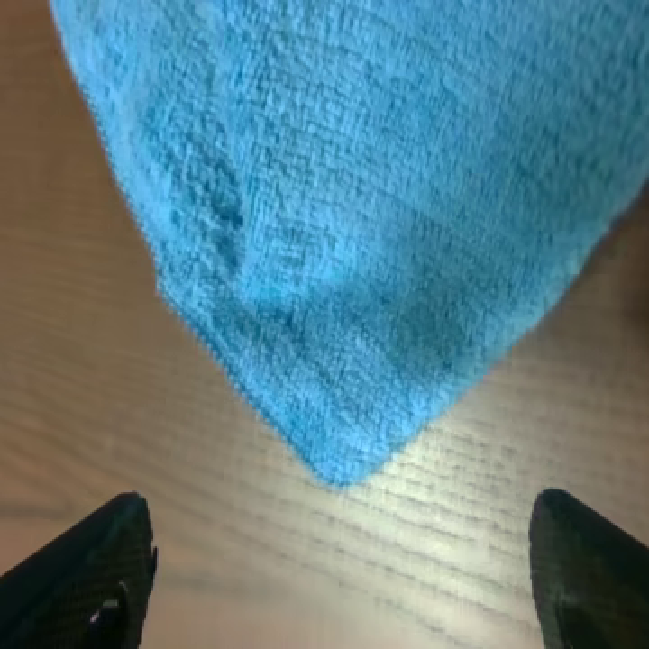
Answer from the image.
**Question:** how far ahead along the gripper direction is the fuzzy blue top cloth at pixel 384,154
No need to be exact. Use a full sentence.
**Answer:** To be level with the fuzzy blue top cloth at pixel 384,154, the gripper must still advance 2 inches.

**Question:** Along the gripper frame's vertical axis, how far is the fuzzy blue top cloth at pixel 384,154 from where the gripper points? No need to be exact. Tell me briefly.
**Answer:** Shift 2 inches up.

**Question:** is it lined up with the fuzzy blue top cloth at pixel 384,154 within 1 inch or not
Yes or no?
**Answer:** no

